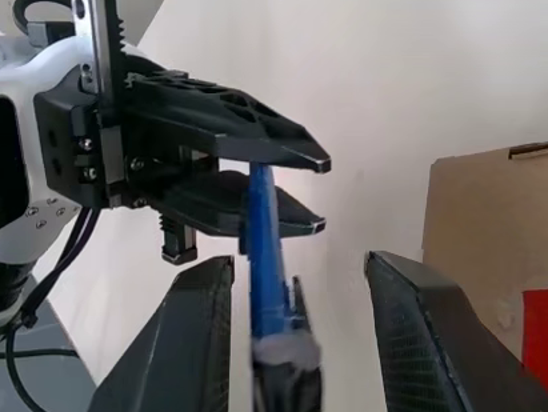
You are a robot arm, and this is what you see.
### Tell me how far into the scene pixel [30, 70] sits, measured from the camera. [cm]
Roughly 17.9cm from the viewpoint.

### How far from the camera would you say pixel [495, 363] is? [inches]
Estimated at 2.5in.

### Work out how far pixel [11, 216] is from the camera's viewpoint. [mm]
I'd say 173mm.

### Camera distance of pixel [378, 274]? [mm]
92mm from the camera.

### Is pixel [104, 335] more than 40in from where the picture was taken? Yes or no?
No.

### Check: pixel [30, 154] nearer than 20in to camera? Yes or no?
Yes.

